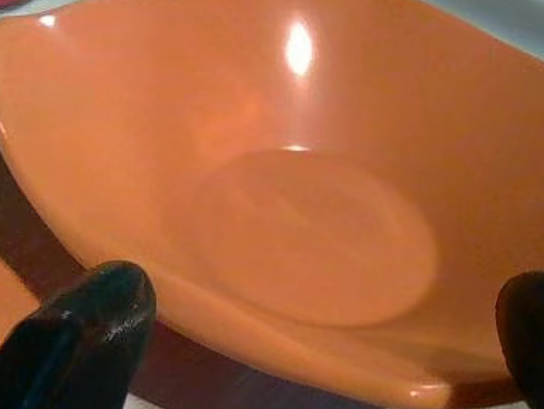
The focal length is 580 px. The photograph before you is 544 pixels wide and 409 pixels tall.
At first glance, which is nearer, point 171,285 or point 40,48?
point 171,285

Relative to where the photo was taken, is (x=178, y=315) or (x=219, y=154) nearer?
(x=178, y=315)

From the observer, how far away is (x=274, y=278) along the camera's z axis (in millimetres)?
190

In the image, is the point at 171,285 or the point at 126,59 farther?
the point at 126,59

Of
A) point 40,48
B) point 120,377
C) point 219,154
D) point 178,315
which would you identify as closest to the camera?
point 120,377

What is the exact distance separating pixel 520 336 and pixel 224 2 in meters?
0.179

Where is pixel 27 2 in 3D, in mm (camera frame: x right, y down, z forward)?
(-130, -107, 319)

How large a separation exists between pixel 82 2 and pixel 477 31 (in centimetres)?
14.7

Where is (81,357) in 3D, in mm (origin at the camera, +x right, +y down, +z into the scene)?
(-24, 19, 71)

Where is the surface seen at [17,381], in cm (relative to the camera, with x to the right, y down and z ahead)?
(-2.9, 2.0, 6.4)

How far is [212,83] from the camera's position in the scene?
22.5cm

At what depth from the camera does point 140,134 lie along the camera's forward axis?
0.198 metres

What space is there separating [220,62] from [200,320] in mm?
139

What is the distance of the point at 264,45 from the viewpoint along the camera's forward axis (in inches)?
9.39

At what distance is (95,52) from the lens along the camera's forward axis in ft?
0.626

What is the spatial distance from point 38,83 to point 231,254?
7.7 centimetres

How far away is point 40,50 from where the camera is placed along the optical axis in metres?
0.173

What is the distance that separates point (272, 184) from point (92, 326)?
0.495 feet

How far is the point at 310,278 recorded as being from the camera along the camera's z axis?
7.61 inches

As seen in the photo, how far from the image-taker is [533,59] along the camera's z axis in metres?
0.218

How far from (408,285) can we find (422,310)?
12mm

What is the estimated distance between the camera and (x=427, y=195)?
0.747 ft

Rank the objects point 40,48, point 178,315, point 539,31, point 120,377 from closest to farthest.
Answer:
point 120,377, point 178,315, point 40,48, point 539,31
